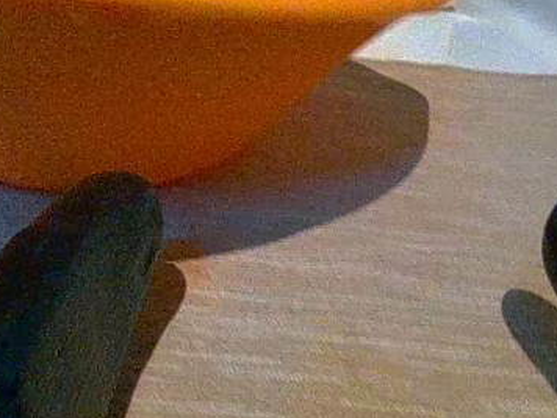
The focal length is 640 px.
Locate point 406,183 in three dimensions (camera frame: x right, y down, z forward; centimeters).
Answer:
(3.6, -0.7, 17.5)

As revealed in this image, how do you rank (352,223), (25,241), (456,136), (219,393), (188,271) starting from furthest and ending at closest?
1. (456,136)
2. (352,223)
3. (188,271)
4. (219,393)
5. (25,241)

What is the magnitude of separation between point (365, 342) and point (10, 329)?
0.228 ft

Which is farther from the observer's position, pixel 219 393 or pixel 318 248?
pixel 318 248

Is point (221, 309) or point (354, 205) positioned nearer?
point (221, 309)

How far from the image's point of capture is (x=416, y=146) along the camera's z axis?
0.652 feet

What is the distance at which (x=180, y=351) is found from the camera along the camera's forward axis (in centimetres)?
11.2

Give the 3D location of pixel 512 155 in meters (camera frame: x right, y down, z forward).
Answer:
(0.075, -0.017, 0.199)

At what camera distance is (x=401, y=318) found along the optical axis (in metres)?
0.124

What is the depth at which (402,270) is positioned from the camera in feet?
0.453

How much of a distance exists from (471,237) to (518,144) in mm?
71

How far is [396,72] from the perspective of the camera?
265 millimetres

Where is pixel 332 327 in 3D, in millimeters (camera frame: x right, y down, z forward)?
(10, 22, 120)

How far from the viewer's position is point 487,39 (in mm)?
352

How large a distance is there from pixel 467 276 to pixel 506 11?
0.331m

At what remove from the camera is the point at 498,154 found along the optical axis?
0.200 m

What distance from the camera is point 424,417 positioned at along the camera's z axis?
10.4 centimetres

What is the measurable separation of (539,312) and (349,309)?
39mm

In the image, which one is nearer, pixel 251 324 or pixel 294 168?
pixel 251 324

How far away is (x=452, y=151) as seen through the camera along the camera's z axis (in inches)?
7.78

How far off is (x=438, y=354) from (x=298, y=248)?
40 millimetres

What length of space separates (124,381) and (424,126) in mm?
143

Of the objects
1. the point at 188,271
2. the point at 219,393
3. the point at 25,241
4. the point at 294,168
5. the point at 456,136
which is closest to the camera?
the point at 25,241
